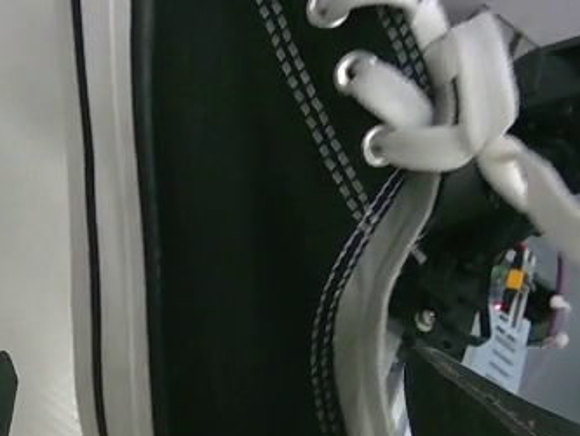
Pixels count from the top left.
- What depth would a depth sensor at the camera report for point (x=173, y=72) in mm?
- 158 mm
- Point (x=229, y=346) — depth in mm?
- 165 mm
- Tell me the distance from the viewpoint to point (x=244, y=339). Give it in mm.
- 165 mm
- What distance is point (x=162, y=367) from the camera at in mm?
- 163 mm
